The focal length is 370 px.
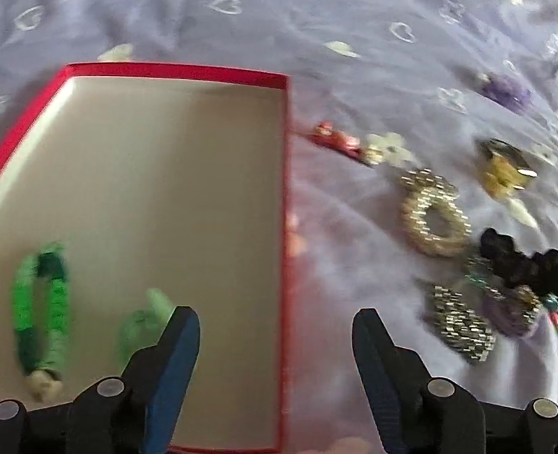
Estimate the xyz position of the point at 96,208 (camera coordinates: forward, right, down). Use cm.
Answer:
(22.8, -12.2, -1.2)

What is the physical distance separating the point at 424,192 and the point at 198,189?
17.1 centimetres

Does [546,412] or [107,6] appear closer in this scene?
[546,412]

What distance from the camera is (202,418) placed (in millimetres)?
160

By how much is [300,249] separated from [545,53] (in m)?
0.659

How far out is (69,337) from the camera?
6.75 inches

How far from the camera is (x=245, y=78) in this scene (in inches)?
12.14

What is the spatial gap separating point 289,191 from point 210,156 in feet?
0.272

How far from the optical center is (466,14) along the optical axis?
483mm

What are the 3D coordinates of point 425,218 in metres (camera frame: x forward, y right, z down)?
(0.268, 0.111, -0.006)

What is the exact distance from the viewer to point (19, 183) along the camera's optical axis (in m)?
0.227

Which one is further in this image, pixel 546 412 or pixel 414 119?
pixel 414 119

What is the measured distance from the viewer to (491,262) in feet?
0.796

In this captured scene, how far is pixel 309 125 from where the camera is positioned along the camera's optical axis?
311mm

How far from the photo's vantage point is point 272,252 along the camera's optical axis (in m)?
0.222

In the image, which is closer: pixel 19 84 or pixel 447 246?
pixel 447 246

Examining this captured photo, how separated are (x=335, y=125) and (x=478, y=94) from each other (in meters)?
0.237
